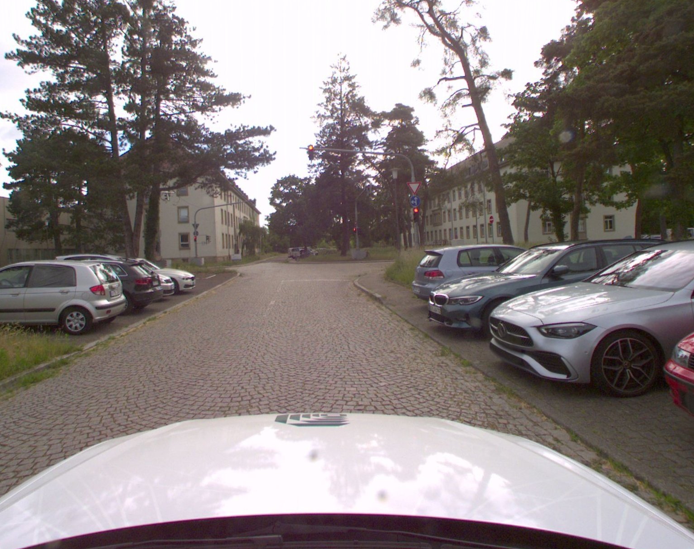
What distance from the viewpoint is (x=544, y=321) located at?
4.87m

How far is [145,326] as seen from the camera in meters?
10.0

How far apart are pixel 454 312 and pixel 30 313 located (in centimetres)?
812

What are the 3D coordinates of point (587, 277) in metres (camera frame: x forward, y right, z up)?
(6.29, 3.18, -0.03)

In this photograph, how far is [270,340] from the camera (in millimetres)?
7514

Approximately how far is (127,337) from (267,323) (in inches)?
113

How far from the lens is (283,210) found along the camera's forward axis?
209 feet

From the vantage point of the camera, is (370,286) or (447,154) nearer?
(370,286)

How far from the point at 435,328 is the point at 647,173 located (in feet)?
69.0

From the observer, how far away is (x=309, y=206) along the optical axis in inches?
2076

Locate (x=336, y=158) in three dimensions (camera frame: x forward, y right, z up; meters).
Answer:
(51.00, -1.49, 13.46)

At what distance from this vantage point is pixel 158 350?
7.00 m

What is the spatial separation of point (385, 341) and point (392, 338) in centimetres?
28

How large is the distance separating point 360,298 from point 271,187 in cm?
5764

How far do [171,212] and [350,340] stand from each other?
54.0 m

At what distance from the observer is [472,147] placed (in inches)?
1074

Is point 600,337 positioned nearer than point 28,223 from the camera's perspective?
Yes

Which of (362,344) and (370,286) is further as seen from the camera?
(370,286)

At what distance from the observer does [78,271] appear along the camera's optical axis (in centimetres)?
853

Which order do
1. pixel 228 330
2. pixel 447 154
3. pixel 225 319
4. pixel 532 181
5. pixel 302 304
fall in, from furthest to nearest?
pixel 532 181, pixel 447 154, pixel 302 304, pixel 225 319, pixel 228 330

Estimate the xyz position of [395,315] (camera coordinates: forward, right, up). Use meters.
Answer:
(10.16, 1.04, -0.90)

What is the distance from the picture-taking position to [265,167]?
32.9 metres

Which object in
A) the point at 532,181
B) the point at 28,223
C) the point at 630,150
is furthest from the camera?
the point at 28,223
